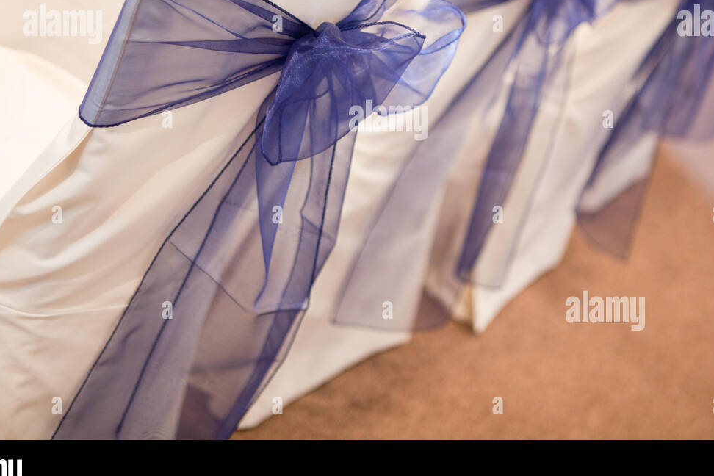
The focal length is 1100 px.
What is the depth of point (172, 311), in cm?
141.7
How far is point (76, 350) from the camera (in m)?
1.361
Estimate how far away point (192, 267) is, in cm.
139.8
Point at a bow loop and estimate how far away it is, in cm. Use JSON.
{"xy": [356, 70], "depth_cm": 128.4}
